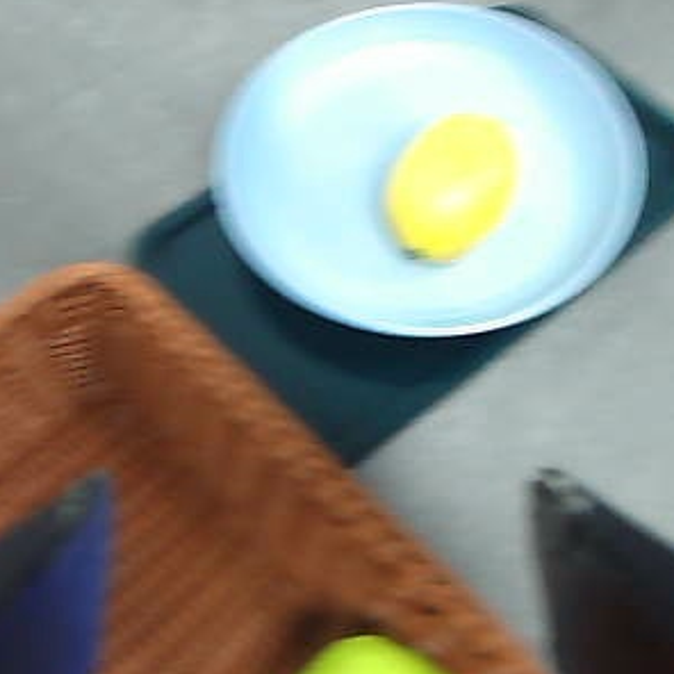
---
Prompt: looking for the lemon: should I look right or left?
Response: right

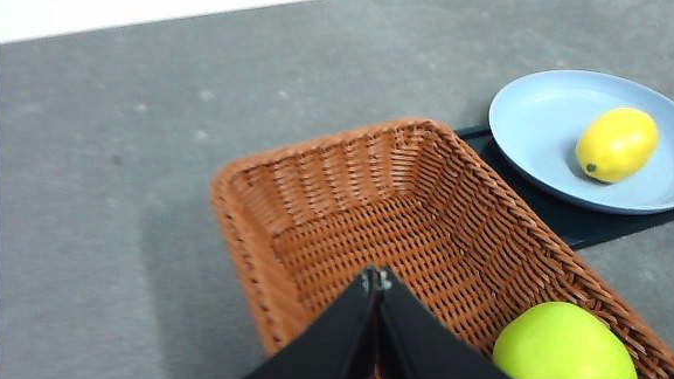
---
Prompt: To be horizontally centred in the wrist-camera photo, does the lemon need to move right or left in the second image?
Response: left

